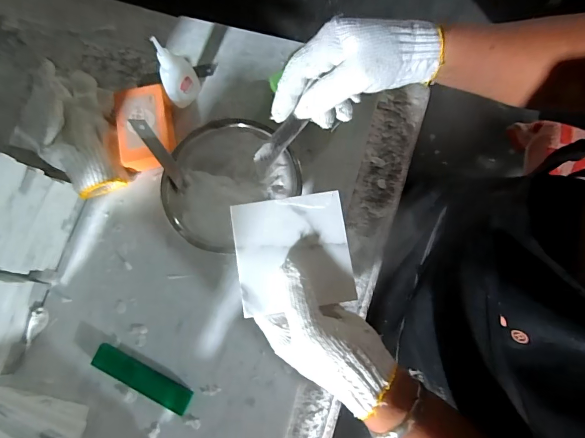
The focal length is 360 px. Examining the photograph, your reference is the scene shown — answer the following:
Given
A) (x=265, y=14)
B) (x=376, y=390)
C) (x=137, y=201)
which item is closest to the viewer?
(x=376, y=390)

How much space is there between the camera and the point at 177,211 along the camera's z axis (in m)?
0.392

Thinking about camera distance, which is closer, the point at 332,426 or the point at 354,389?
the point at 354,389

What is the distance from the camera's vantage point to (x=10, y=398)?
0.354 meters

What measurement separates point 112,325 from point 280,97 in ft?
1.000

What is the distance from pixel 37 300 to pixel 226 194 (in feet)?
0.792

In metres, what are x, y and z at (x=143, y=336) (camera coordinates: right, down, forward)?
(-0.163, 0.128, 0.391)

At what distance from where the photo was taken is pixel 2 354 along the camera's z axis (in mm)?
369

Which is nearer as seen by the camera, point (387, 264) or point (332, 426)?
point (332, 426)

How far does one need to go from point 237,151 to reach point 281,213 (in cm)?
12.7

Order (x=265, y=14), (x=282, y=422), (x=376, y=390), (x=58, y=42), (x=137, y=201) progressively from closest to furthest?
1. (x=376, y=390)
2. (x=282, y=422)
3. (x=137, y=201)
4. (x=58, y=42)
5. (x=265, y=14)

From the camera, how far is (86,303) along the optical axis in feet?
1.317

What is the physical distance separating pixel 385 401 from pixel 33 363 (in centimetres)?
36.9

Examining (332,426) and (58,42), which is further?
(58,42)

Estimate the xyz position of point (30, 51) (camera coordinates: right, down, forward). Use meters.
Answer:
(-0.358, -0.229, 0.488)

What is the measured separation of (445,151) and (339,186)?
0.957 metres

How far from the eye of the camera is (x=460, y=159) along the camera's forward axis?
1.235 metres

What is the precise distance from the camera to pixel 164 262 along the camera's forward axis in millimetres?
409

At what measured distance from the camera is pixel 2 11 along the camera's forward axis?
20.00 inches

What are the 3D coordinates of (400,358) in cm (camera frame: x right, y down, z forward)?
(14.1, 18.2, 46.7)

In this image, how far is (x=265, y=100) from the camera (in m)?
0.451

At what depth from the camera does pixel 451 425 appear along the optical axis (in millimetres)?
299

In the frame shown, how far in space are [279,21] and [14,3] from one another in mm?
1144
